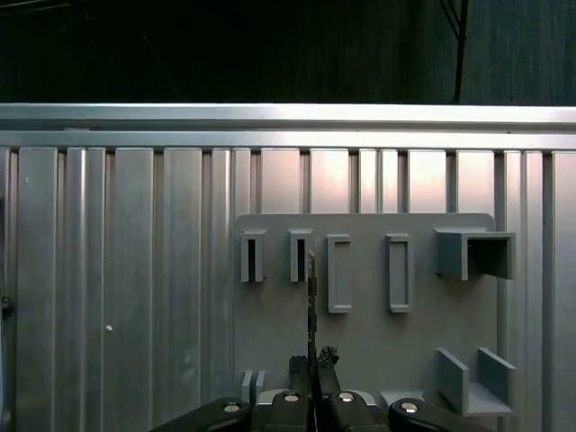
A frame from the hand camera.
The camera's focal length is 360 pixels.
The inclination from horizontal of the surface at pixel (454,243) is 88°.
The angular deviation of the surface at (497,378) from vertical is 8°.
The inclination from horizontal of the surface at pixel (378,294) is 1°.
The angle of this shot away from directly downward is 2°.
